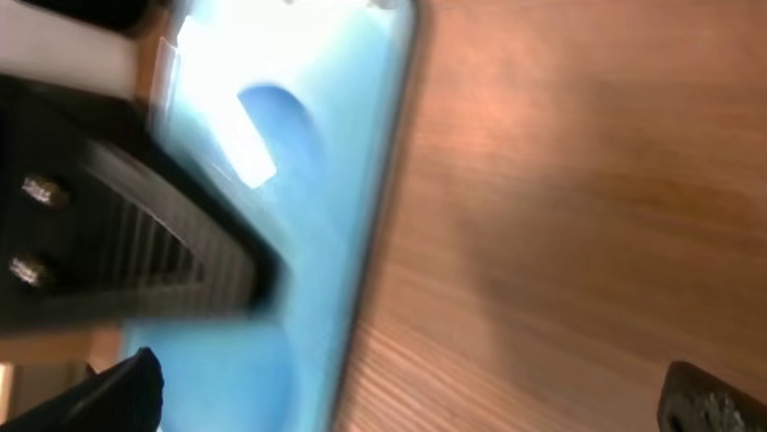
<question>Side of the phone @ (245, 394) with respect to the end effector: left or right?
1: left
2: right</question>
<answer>1</answer>
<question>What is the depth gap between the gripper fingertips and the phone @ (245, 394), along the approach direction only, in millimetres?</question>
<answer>16 mm</answer>
